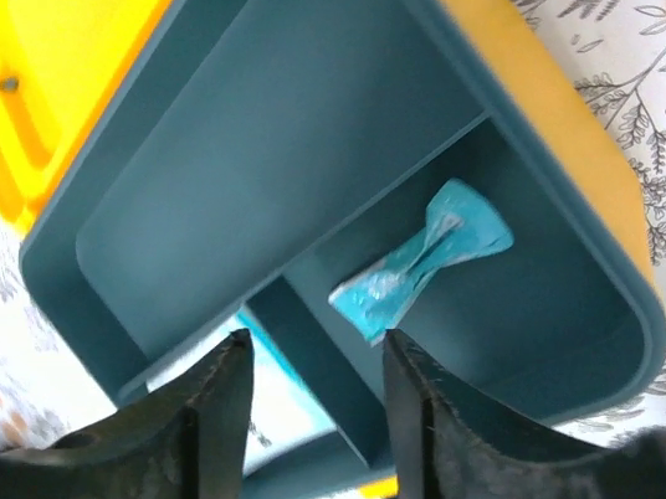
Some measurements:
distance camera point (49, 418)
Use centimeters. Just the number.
56.2
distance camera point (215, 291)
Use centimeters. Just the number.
21.6
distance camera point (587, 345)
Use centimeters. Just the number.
15.3
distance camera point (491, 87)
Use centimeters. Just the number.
12.1
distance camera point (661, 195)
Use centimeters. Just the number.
22.8
